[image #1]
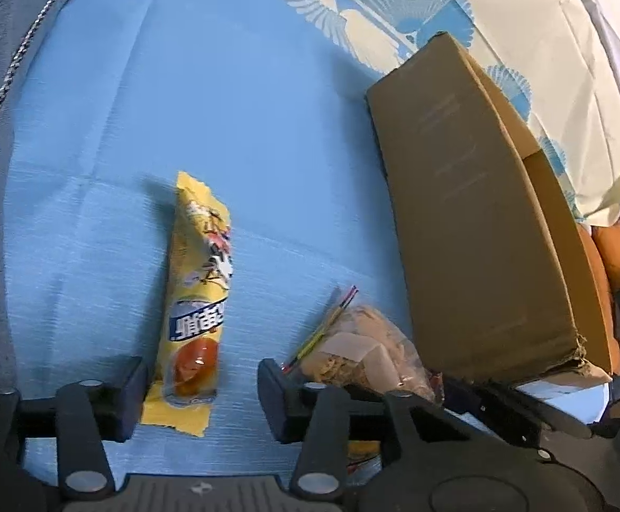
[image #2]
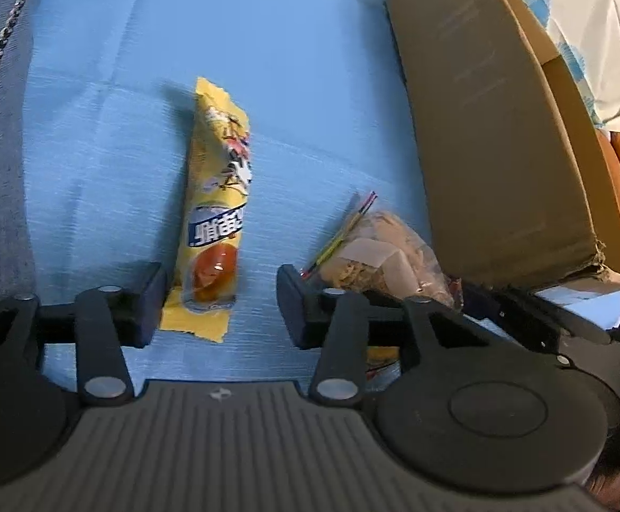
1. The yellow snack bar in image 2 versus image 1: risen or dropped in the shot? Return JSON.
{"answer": "risen"}
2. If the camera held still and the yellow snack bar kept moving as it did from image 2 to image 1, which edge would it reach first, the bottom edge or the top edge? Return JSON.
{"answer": "the bottom edge"}
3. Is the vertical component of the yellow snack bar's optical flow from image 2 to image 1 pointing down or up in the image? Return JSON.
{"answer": "down"}
